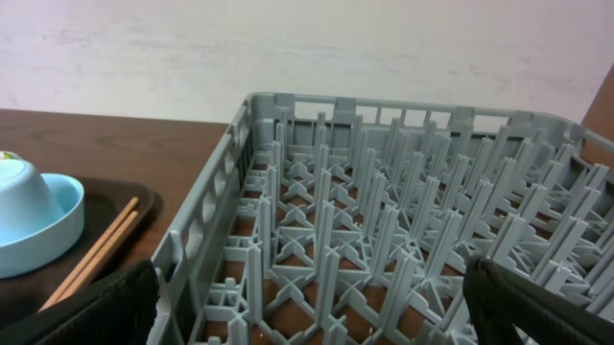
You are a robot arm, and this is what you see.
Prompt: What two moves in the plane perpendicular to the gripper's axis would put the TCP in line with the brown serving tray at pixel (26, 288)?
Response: 24.4 cm left / 13.5 cm down

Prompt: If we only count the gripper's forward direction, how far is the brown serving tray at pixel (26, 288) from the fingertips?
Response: 12.9 cm

